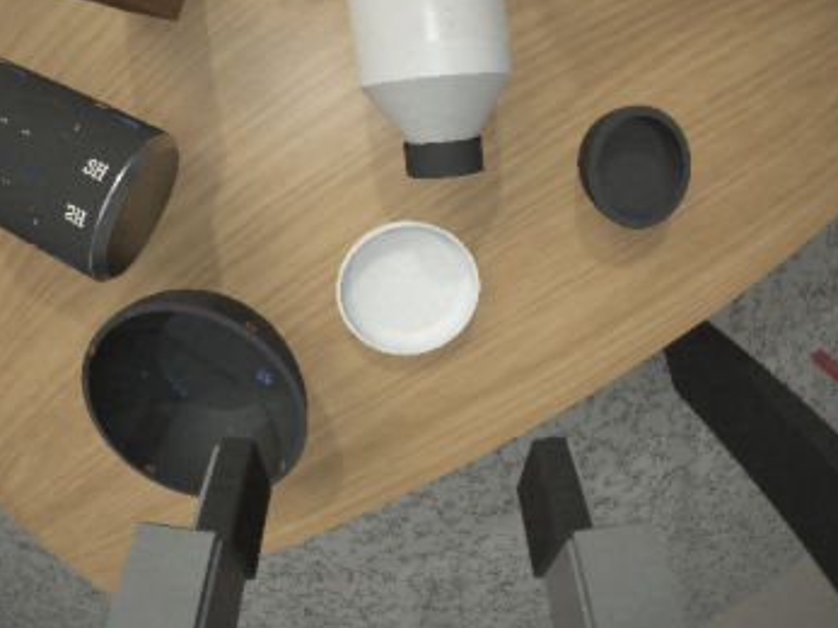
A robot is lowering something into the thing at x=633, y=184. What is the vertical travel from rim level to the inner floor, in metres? 0.014
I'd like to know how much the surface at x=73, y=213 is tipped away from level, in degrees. 3
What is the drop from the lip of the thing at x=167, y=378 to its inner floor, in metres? 0.046
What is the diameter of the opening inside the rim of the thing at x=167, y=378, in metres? 0.100
